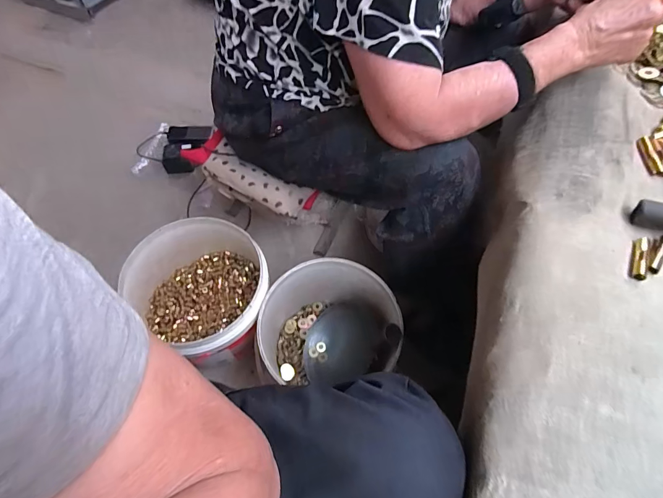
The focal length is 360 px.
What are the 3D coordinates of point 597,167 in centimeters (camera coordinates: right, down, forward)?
(28.1, -8.7, 38.8)

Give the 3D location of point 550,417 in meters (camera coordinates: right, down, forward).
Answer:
(0.155, 0.119, 0.259)

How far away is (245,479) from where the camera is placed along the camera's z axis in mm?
173

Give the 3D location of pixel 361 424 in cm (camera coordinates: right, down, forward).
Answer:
(2.2, 12.7, 26.4)

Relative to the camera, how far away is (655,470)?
0.237m

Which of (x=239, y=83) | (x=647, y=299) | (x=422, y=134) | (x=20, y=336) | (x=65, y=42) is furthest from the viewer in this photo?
(x=65, y=42)

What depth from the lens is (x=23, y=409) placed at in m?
0.123

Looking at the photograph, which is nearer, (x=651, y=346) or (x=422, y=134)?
(x=651, y=346)

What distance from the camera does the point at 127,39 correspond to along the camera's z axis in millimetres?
1354

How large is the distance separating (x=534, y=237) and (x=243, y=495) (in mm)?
320

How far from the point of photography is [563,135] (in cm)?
41.9

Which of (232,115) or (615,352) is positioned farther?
(232,115)

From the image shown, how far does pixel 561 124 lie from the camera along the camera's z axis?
429mm

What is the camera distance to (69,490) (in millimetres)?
136

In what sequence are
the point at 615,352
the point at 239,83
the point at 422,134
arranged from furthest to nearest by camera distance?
the point at 239,83, the point at 422,134, the point at 615,352

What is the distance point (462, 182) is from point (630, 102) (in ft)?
0.709

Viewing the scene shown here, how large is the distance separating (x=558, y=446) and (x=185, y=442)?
24.0 cm

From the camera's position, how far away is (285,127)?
53.4 cm

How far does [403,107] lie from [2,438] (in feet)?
1.395

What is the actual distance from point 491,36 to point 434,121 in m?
0.302

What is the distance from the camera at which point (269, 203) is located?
2.091 feet

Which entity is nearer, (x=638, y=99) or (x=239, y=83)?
(x=638, y=99)

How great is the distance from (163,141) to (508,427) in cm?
111.0
